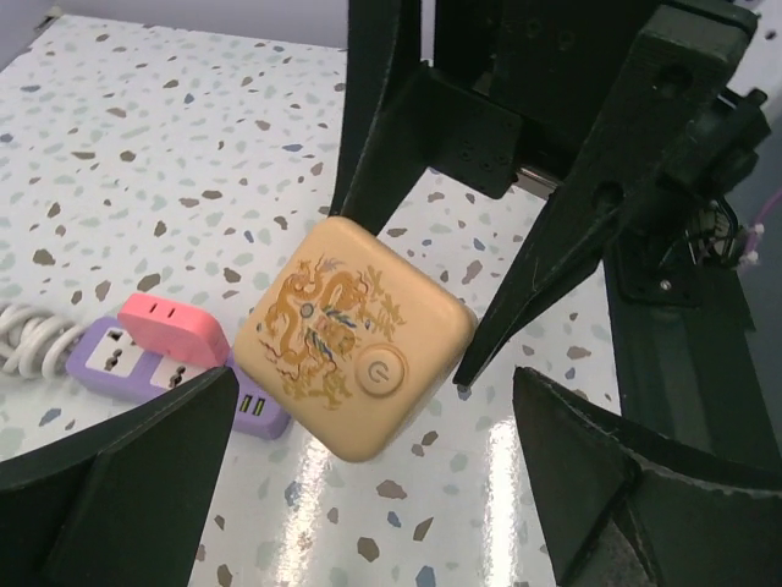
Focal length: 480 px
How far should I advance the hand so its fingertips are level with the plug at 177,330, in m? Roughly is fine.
Roughly 0.10 m.

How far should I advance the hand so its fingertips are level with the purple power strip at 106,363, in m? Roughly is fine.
Roughly 0.11 m.

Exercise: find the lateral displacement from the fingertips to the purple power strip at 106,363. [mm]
Just about 199 mm left.

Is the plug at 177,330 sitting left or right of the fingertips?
Looks like left.

